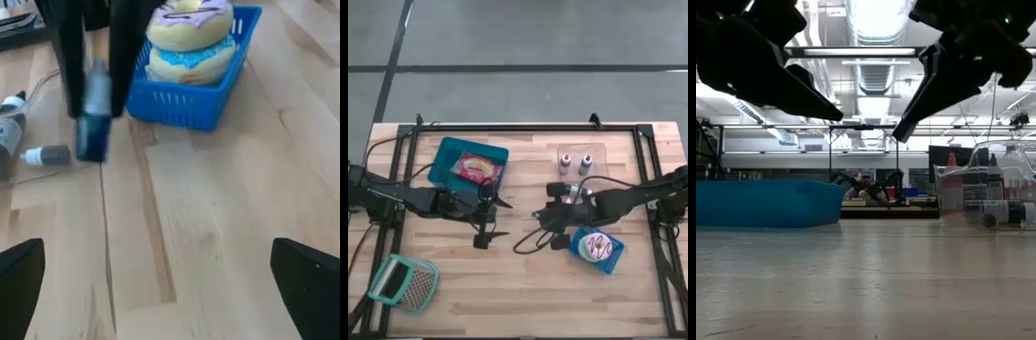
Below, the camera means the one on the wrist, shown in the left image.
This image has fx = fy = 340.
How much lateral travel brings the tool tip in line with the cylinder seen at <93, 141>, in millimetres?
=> 27 to the left
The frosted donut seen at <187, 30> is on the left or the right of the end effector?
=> right
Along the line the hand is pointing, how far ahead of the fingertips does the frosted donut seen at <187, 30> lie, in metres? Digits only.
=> 0.222
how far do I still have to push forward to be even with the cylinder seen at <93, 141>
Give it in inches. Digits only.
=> 2.3
